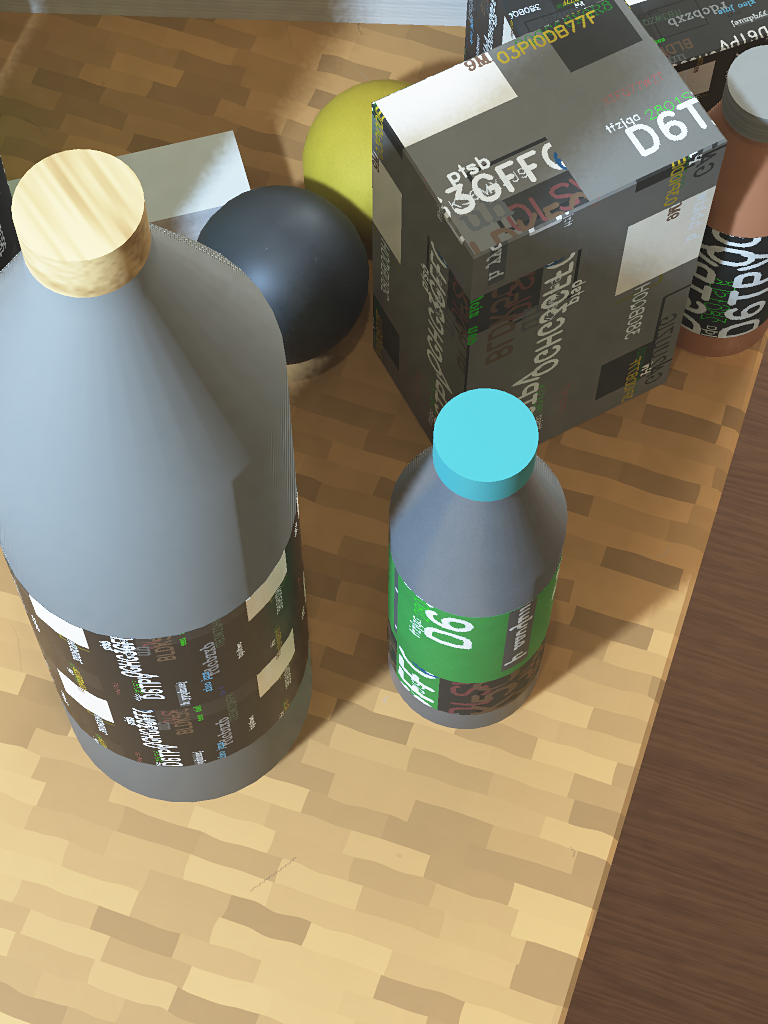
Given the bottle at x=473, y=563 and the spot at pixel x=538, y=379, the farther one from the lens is the spot at pixel x=538, y=379.
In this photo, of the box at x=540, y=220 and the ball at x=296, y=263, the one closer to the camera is the box.
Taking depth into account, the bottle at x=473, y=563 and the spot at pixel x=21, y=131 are 33.2 centimetres apart.
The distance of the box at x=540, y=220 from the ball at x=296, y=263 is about 13.3 centimetres.
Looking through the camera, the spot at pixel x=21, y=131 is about 86.7 centimetres away.
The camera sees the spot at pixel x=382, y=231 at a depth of 73.7 centimetres.
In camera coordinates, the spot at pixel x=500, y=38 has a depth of 80.8 centimetres.
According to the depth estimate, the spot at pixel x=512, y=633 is 68.5 centimetres from the camera.
